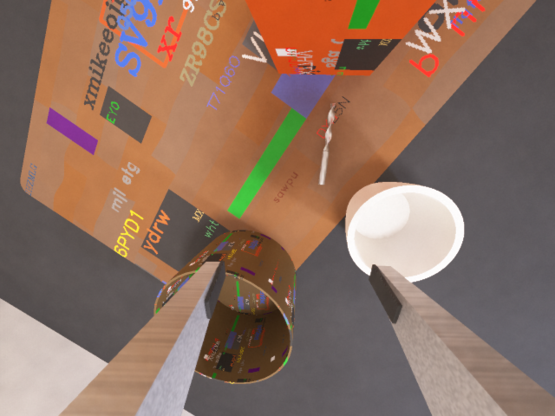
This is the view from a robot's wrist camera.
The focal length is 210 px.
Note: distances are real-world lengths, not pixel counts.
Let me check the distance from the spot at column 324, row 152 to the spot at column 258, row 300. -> ~19 cm
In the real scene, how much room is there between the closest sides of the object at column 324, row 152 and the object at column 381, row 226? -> ~3 cm
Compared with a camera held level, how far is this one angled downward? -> ~70°
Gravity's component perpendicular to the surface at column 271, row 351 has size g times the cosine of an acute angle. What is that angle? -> ~89°
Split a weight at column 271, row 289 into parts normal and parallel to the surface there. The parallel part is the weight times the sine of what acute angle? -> ~90°
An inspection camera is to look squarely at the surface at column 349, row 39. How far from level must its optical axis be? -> ~0°
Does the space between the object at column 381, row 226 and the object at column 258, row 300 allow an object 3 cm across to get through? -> yes
